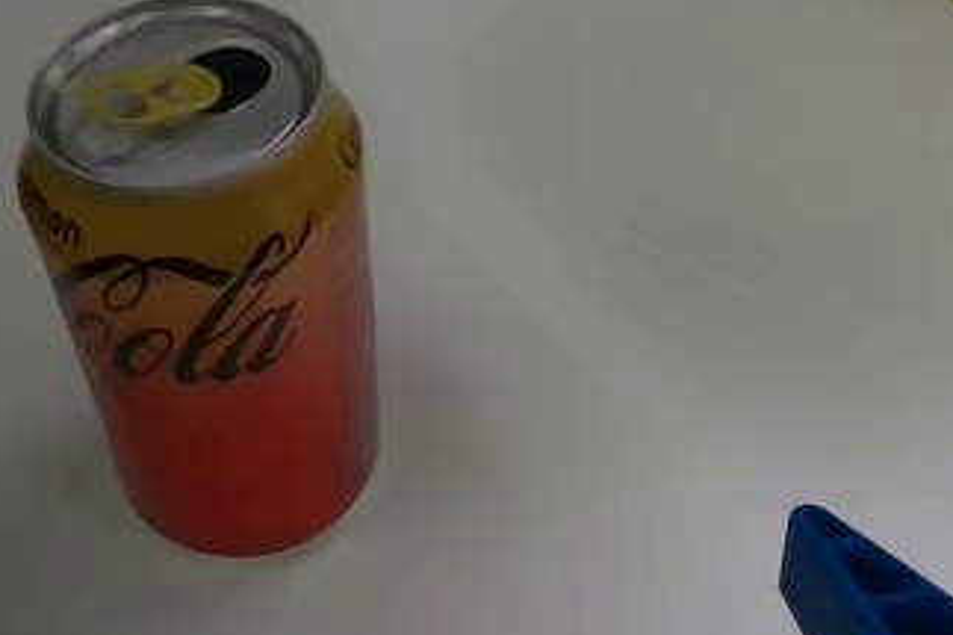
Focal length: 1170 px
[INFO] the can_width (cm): 6.0
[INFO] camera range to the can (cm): 19.9
